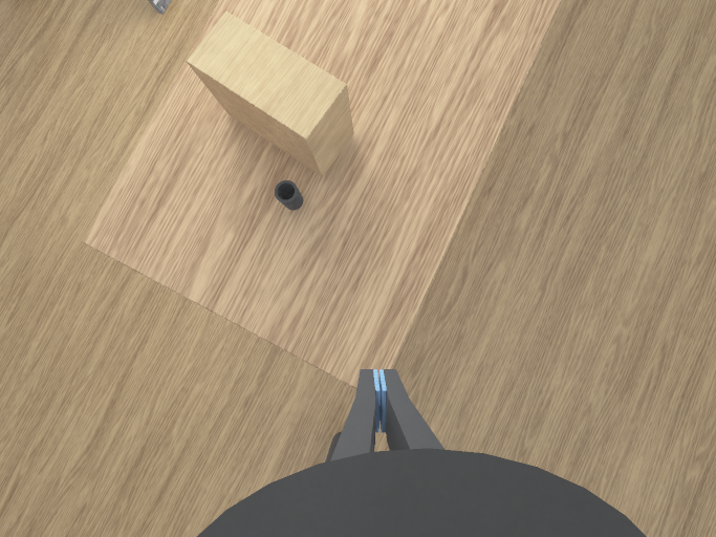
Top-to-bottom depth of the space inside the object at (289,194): 4.3 centimeters
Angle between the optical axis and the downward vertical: 6°
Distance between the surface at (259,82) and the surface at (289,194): 16.3 centimeters
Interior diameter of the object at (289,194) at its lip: 2.5 centimeters
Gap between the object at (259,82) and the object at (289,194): 4.0 centimeters
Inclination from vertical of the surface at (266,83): 90°
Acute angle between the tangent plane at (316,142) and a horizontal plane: 90°
